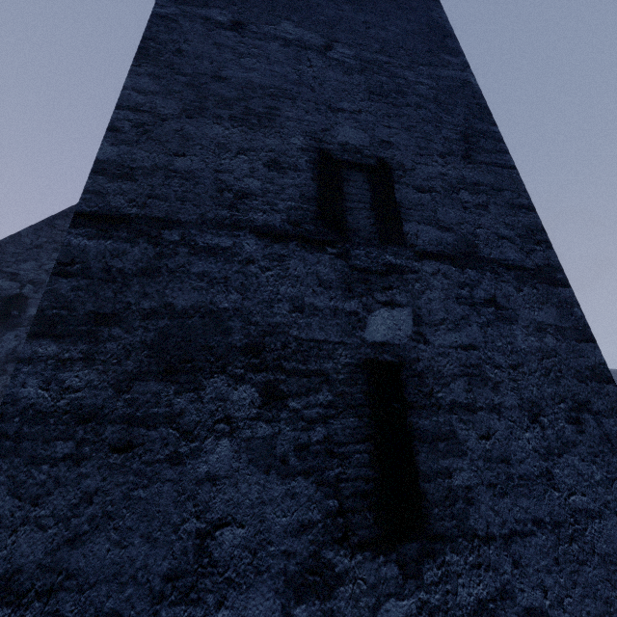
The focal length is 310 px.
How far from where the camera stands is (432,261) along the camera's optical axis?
214 cm

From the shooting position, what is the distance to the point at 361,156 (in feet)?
8.06

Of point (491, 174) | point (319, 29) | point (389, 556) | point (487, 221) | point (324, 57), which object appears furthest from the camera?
point (319, 29)

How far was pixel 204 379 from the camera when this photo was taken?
149cm

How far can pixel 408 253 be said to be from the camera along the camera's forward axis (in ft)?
6.97

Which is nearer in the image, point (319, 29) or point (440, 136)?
point (440, 136)

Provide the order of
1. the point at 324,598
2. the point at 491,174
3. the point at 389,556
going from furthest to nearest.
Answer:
the point at 491,174, the point at 389,556, the point at 324,598

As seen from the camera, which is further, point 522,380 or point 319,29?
point 319,29

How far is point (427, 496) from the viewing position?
4.87ft

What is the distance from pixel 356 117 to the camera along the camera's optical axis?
105 inches

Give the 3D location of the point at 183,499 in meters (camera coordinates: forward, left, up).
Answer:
(1.28, 0.52, -0.79)

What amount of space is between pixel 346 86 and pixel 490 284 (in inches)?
86.7

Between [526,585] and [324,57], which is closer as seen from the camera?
[526,585]

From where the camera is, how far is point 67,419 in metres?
1.31

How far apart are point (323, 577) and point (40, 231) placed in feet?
17.3

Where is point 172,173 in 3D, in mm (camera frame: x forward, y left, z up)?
(1984, 877, 871)

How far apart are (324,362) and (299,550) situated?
82cm

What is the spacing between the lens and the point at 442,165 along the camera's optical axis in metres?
2.64

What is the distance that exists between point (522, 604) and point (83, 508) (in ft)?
6.27

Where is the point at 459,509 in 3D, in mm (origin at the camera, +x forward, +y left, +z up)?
(1488, -728, -970)

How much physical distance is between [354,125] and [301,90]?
567 mm

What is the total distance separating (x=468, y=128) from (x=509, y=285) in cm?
176

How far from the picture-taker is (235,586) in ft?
3.92
